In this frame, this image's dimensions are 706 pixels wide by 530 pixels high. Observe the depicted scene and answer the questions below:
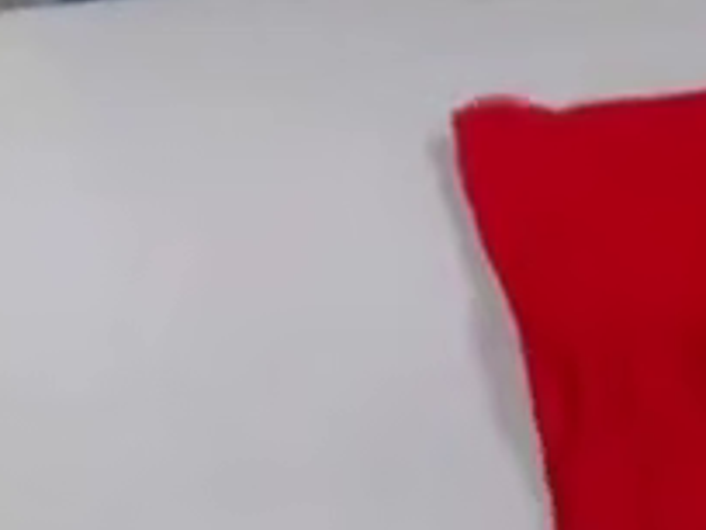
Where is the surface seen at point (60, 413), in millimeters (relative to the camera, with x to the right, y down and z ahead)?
(-90, 47, 373)

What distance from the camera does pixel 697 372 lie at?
30.8cm

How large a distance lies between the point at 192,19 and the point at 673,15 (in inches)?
10.30

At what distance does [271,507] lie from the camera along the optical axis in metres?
0.32

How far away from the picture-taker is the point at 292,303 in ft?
1.31

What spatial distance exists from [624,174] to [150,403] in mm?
184

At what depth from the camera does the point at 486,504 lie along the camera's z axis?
11.89 inches

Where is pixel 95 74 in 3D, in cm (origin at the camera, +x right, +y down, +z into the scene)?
(-12.7, -9.5, 61.0)

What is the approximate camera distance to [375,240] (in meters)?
0.43

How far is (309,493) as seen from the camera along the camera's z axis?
12.56 inches

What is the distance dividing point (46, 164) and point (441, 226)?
0.647 feet

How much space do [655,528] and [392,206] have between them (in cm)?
20.6

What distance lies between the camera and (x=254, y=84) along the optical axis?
565 millimetres

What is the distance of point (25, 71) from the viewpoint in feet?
2.07

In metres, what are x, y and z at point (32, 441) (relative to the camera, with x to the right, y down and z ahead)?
(-0.096, 0.054, 0.363)

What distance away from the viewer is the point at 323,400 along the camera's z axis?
353mm

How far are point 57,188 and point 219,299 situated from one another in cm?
13.0

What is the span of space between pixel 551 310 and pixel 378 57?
9.93 inches
